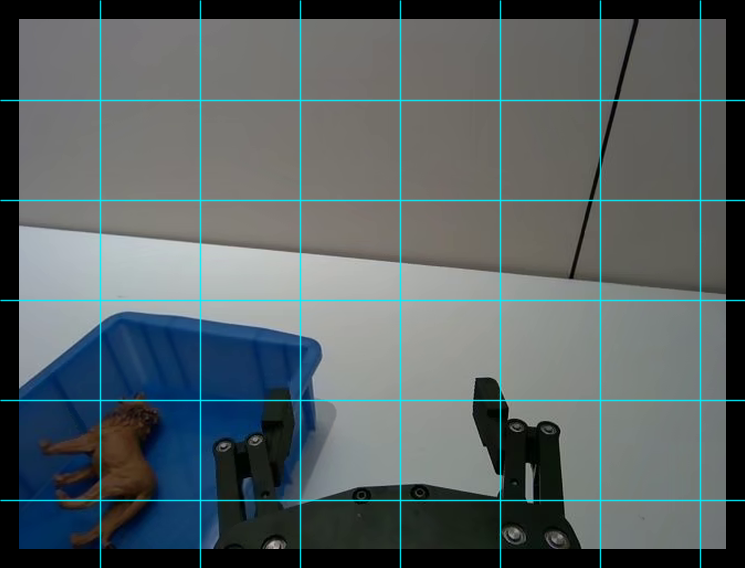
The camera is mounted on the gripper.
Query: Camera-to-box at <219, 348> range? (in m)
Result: about 0.334m
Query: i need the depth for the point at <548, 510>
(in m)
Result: about 0.106m
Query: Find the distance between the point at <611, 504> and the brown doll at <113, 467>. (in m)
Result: about 0.327m
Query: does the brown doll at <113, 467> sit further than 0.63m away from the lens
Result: no
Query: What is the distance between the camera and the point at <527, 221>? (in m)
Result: about 0.495m
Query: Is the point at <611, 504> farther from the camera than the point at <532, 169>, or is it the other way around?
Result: the point at <532, 169>
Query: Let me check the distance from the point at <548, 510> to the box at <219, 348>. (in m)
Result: about 0.279m
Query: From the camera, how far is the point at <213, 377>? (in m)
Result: about 0.353m
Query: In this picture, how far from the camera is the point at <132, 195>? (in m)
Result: about 0.606m
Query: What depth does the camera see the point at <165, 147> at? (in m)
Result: about 0.554m
